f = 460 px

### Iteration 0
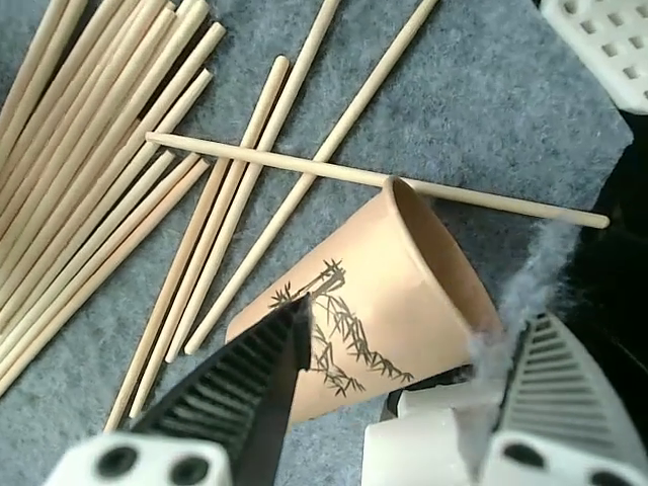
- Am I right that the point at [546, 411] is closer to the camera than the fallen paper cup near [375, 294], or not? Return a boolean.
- true

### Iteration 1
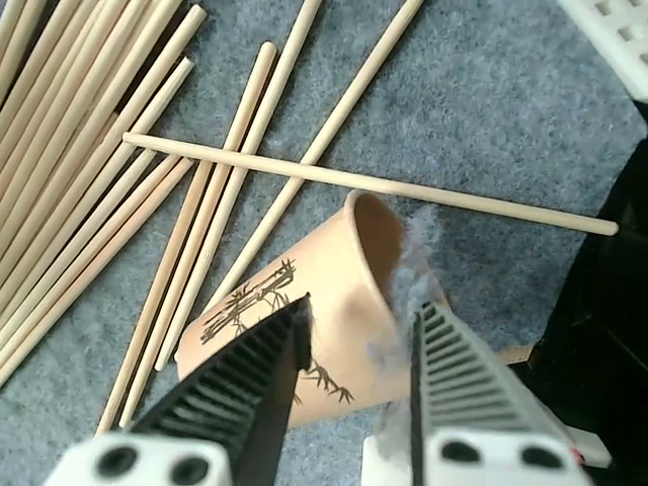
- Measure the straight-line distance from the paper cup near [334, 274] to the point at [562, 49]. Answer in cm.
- 11.5 centimetres
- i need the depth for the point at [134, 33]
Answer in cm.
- 17.4 centimetres
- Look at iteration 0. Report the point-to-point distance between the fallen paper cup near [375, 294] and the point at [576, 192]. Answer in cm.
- 10.5 centimetres
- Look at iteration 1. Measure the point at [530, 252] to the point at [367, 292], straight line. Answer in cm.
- 9.1 centimetres

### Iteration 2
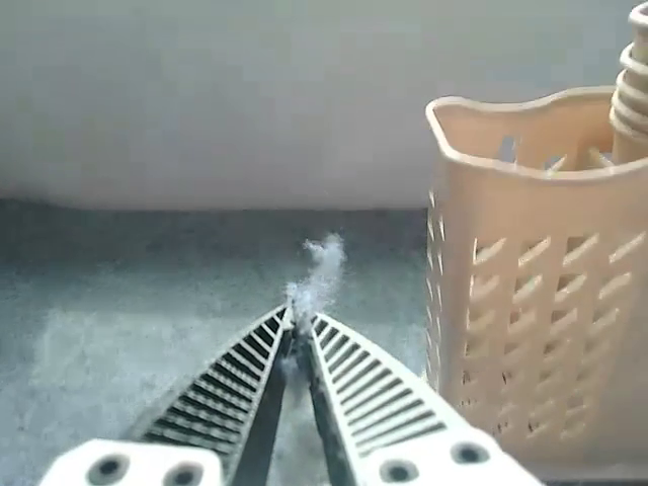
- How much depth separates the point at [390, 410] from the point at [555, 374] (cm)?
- 10.6 centimetres
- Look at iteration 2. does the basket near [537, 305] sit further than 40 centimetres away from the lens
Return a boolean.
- false
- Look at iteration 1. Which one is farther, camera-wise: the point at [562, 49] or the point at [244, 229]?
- the point at [244, 229]
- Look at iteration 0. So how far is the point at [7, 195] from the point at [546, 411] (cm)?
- 23.9 centimetres
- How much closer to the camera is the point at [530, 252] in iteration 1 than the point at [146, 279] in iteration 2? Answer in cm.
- 23.1 centimetres
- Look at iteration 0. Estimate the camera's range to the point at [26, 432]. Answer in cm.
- 25.8 centimetres
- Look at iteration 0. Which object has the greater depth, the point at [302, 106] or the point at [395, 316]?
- the point at [302, 106]
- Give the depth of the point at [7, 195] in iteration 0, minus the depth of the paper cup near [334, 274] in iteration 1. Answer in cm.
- 8.3 centimetres
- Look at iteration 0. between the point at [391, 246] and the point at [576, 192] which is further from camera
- the point at [576, 192]
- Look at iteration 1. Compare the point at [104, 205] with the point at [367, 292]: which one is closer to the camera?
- the point at [367, 292]
